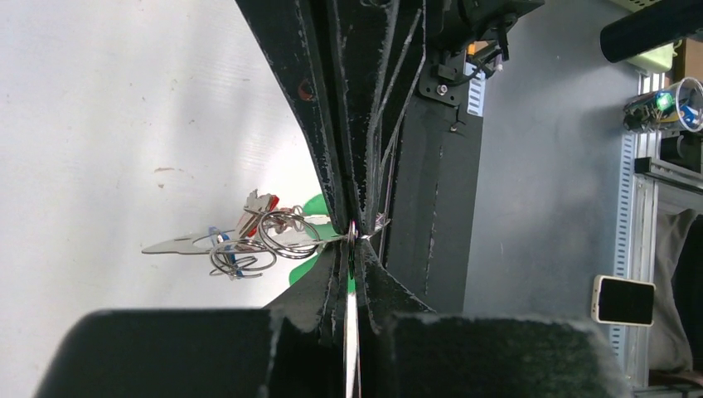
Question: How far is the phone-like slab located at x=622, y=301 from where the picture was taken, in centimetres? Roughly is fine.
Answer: 62 centimetres

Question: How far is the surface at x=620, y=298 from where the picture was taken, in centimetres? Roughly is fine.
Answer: 62 centimetres

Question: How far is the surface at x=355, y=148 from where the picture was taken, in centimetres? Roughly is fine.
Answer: 11 centimetres

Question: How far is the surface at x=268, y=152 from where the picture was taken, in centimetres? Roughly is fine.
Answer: 39 centimetres

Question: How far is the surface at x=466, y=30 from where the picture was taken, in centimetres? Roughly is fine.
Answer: 44 centimetres

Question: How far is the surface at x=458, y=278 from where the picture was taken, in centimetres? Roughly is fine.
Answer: 49 centimetres

